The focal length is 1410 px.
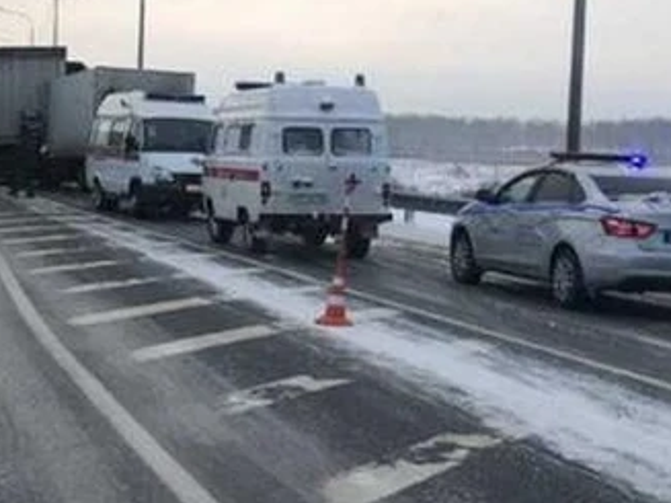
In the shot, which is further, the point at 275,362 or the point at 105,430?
the point at 275,362

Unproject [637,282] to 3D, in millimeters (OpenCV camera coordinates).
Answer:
(3160, 321, 15055)

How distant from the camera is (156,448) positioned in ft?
25.0

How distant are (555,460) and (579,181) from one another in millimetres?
8578

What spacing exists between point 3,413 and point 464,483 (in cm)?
300

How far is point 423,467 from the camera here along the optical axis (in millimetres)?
7416

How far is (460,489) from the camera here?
6.94m

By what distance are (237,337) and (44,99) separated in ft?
98.1

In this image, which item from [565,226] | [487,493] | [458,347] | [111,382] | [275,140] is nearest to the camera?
[487,493]

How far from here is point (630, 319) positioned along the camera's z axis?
1497 centimetres

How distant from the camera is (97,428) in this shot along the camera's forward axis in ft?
26.6

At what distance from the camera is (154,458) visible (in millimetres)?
7379

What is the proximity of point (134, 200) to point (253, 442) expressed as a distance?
22.2 metres

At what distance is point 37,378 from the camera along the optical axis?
9.72m

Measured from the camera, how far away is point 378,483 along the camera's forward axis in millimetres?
7023

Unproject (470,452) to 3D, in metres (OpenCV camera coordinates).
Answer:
(0.73, 1.10, 7.79)

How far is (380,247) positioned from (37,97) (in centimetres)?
1947

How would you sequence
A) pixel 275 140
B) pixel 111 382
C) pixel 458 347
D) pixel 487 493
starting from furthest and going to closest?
1. pixel 275 140
2. pixel 458 347
3. pixel 111 382
4. pixel 487 493

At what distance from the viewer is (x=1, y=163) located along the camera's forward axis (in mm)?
42047

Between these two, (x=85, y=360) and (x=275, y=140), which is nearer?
(x=85, y=360)

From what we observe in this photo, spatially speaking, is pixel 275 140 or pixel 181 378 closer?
pixel 181 378

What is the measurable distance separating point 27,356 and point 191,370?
1371mm

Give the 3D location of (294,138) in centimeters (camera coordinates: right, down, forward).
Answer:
(-61, -165, 2056)
